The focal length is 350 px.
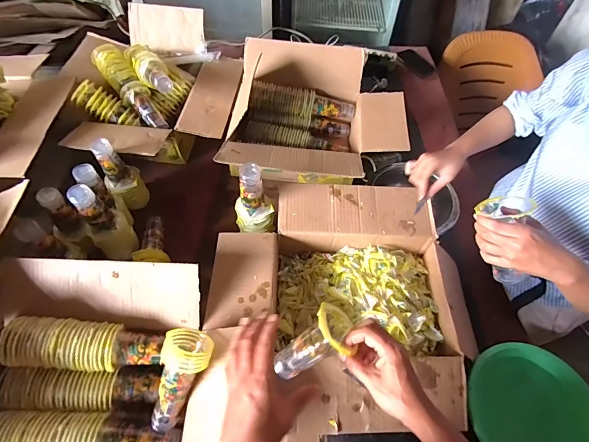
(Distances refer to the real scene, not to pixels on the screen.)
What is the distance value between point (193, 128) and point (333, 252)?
47.1 cm

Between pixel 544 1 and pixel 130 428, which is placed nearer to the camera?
pixel 130 428

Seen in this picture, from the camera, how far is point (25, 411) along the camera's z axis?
535 mm

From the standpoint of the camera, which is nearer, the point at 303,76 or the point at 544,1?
the point at 303,76

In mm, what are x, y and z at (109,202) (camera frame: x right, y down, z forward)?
(-410, -40, 770)

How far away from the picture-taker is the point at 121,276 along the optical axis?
0.599m

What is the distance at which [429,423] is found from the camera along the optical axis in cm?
39.6

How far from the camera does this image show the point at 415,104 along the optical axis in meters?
1.168

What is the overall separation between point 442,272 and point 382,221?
157mm

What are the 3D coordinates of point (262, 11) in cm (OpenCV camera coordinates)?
(-11.8, -77.9, 129.4)

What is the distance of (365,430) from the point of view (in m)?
0.564

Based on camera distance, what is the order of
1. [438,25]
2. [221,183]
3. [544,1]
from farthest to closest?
[544,1] → [438,25] → [221,183]

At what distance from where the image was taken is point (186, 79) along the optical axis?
96.7cm

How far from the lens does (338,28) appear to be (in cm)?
145.2

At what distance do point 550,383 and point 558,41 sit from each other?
6.521 feet

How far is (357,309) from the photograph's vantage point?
0.692m

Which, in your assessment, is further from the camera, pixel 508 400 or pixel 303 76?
pixel 303 76

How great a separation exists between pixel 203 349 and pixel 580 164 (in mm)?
651

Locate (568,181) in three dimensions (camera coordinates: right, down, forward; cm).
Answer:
(43.2, -6.2, 54.8)

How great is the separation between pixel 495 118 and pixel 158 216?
30.76 inches

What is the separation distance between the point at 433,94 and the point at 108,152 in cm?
97.1

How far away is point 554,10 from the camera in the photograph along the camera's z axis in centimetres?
196.2

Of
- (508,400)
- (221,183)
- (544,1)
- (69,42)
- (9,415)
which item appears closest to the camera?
(9,415)
